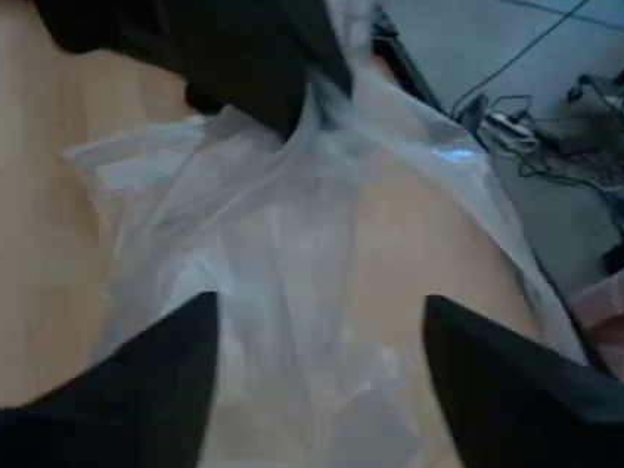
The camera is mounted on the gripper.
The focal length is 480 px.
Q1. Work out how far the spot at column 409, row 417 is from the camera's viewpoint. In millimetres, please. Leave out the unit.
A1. 316

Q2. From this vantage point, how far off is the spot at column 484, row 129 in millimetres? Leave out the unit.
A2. 2059

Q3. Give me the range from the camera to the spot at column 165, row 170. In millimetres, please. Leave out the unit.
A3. 344

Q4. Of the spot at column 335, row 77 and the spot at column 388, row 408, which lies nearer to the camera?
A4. spot at column 335, row 77

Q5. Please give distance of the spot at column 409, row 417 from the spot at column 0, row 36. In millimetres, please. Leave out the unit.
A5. 412

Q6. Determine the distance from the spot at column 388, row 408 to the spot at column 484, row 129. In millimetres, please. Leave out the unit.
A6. 1945

